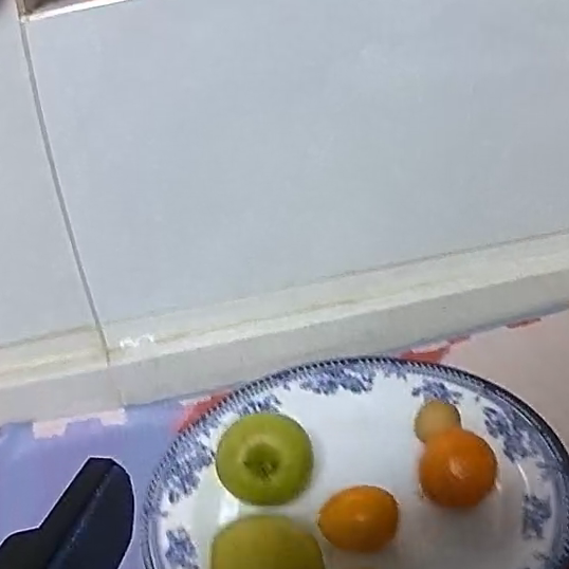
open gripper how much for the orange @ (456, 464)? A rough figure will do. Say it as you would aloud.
four centimetres
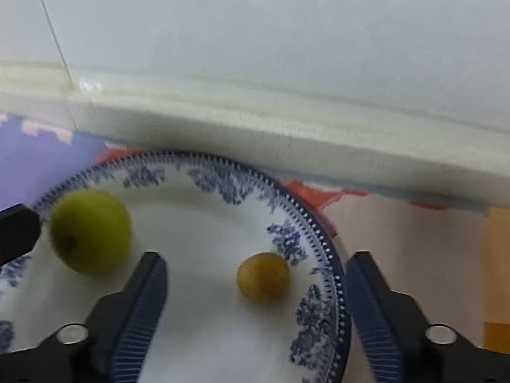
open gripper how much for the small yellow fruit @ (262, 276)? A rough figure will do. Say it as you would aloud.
three centimetres
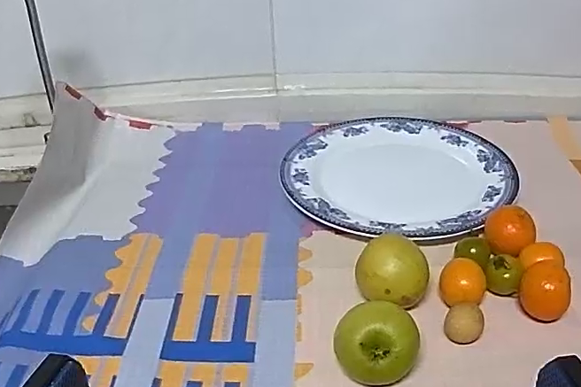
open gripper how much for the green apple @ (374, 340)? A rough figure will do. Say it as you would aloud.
five centimetres
